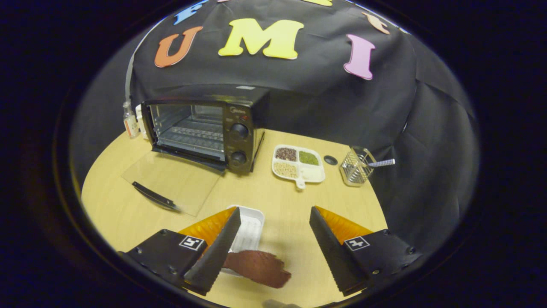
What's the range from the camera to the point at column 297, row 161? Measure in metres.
Roughly 0.403 metres.
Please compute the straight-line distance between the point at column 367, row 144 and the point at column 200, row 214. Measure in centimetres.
Roughly 83.6 centimetres.
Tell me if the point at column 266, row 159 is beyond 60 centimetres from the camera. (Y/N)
N.
